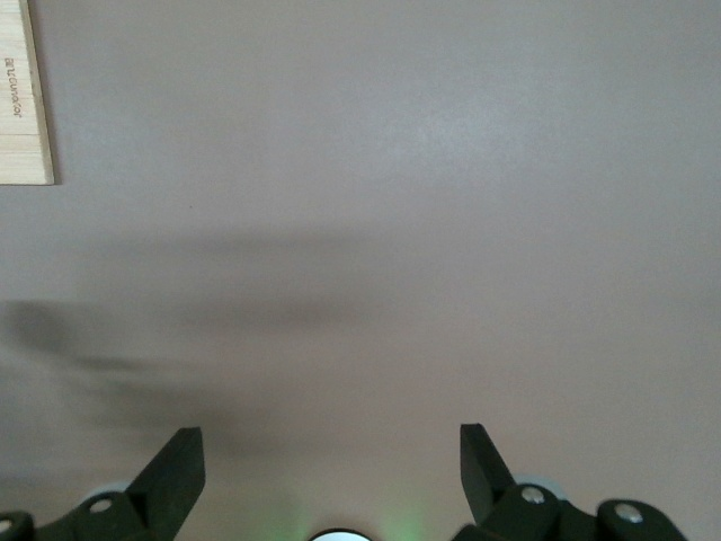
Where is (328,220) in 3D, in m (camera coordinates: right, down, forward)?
(-0.047, -0.071, 0.595)

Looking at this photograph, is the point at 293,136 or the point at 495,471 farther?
the point at 293,136

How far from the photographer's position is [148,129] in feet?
1.884

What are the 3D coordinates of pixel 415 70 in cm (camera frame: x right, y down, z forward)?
(6.6, -25.6, 55.1)

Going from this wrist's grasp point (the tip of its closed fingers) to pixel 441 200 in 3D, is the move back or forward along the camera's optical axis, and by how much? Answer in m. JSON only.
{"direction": "forward", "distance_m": 0.422}

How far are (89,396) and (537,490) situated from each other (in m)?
0.738

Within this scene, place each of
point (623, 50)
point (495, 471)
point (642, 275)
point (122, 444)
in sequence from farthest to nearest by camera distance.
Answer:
1. point (122, 444)
2. point (642, 275)
3. point (623, 50)
4. point (495, 471)

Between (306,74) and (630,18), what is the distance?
1.331 ft

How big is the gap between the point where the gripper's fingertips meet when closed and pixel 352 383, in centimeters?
49.4

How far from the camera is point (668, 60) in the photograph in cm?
54.1

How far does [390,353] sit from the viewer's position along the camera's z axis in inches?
24.97

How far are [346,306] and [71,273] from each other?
1.302 feet

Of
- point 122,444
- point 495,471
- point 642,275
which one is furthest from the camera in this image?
point 122,444

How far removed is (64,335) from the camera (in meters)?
0.641

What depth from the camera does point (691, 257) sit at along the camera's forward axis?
23.34 inches

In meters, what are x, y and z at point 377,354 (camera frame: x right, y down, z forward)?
(0.021, 0.119, 0.635)

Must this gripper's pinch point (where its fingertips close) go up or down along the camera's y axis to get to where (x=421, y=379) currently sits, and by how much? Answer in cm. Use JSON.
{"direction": "down", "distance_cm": 9.8}

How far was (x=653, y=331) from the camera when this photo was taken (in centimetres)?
61.7

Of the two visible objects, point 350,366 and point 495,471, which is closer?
point 495,471

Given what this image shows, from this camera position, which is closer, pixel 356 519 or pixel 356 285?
pixel 356 285

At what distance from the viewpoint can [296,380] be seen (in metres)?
0.647

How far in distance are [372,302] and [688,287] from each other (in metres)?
0.442

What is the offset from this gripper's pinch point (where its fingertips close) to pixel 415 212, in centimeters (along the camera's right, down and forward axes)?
(8.1, -14.1, 42.6)

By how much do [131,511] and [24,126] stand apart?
646mm

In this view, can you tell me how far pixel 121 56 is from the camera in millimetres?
556

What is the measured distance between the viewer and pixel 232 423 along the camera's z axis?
665 millimetres

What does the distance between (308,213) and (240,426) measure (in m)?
0.344
